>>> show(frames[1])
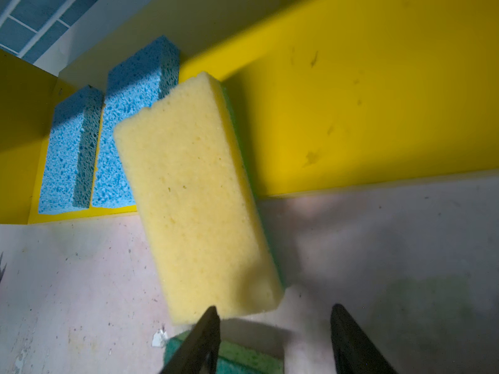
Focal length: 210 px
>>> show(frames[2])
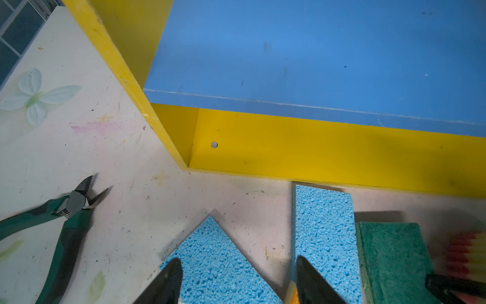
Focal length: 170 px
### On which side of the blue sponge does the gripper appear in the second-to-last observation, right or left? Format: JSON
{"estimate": "right"}

